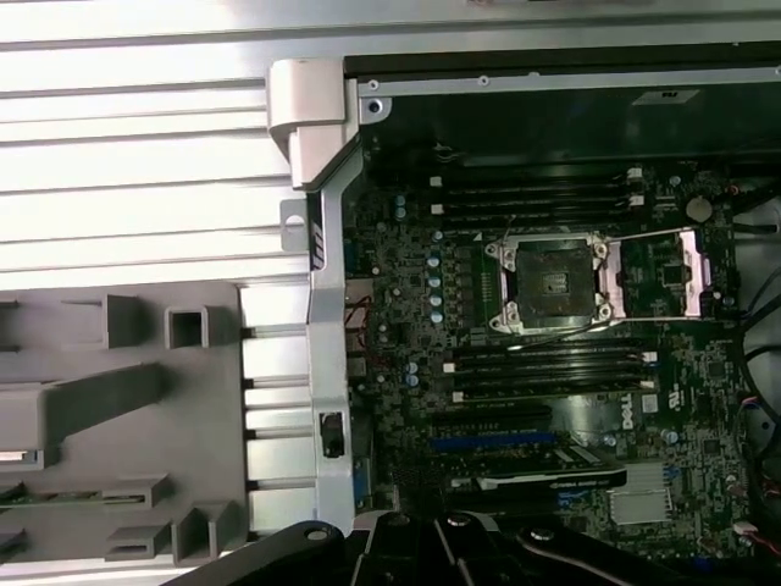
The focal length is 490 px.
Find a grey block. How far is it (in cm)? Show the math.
Position in the image: (128, 542)
Endpoints: (136, 526), (138, 558)
Apparent size = sqrt((138 - 136)^2 + (558 - 526)^2) = 32 px
Real size ≈ 2.2 cm
Depth = focal length * real size / apparent size = 490 * 2.2 / 32 = 33.7 cm
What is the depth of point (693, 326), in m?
0.37
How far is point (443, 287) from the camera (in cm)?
36.2
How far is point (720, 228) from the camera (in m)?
0.37
